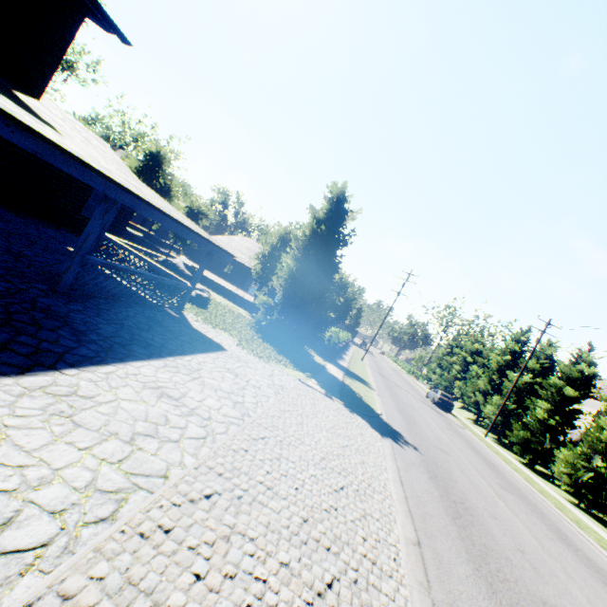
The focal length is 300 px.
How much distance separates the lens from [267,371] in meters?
10.4

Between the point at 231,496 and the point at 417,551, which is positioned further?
the point at 417,551

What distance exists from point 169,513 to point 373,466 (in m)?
5.36

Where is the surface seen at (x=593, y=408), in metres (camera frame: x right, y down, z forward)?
(28.12, 10.17, 29.45)

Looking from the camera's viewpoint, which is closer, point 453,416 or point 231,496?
point 231,496

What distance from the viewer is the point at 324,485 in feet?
17.1

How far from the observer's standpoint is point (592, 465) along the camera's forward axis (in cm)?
1816

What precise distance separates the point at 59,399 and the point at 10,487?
1480 millimetres

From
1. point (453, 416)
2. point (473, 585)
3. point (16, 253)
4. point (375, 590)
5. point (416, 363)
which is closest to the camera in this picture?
point (375, 590)

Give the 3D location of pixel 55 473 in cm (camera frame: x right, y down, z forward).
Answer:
(-242, 166, 296)

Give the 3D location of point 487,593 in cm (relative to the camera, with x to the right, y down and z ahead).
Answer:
(295, 463, 485)

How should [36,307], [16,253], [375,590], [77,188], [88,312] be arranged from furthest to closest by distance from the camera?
[77,188] → [16,253] → [88,312] → [36,307] → [375,590]

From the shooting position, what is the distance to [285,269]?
18312 mm

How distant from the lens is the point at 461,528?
661 cm

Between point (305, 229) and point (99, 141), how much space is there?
1489cm

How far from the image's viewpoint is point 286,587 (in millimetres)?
3033

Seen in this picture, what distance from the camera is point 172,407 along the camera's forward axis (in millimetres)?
5160

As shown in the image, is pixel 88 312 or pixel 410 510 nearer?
pixel 410 510

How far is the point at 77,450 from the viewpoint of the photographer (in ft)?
11.0

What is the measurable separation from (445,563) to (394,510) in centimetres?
103

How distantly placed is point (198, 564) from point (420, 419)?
1765 centimetres

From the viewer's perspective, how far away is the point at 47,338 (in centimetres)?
516

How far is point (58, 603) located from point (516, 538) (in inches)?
395
